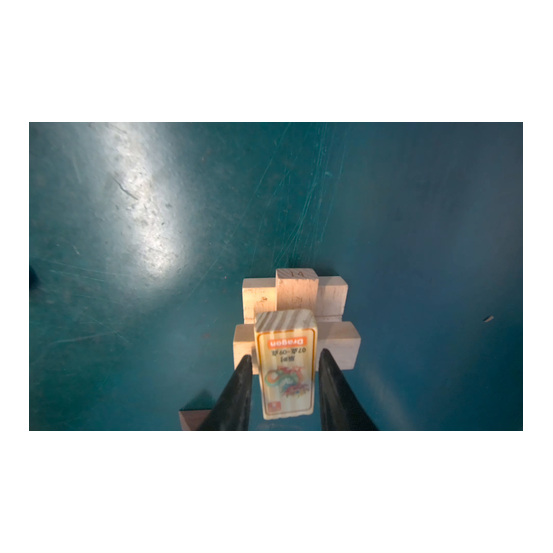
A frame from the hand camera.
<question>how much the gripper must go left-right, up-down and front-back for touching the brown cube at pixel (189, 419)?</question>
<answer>left by 8.5 cm, down by 11.6 cm, forward by 2.7 cm</answer>
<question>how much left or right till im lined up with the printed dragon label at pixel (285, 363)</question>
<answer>right by 0.5 cm</answer>
